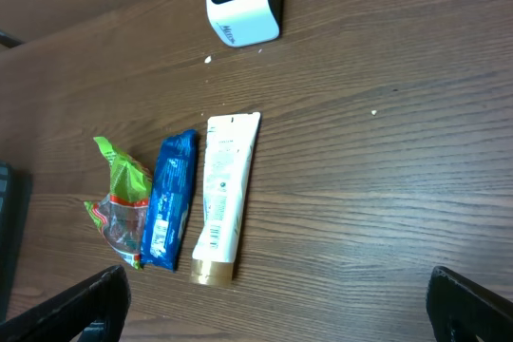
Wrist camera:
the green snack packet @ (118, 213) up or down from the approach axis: down
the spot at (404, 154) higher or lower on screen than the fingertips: higher
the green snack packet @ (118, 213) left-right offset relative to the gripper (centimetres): left by 20.6
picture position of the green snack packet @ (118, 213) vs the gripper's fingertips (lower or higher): higher
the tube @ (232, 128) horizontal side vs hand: left
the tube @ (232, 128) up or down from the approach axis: down
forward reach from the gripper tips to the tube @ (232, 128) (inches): 12.3
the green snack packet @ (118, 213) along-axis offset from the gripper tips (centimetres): 26.4
